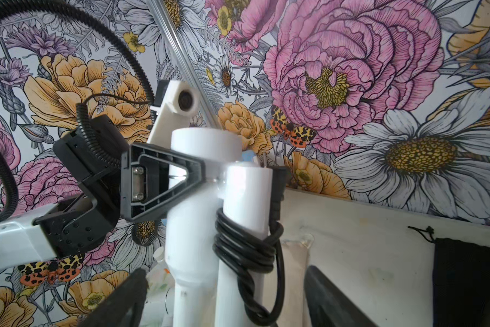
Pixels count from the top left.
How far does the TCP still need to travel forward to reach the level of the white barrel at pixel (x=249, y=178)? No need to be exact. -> Around 4 centimetres.
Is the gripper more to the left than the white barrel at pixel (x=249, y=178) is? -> Yes.
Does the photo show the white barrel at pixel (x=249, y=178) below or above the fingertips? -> Above.
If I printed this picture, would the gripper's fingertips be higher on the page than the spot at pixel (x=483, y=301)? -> Yes.
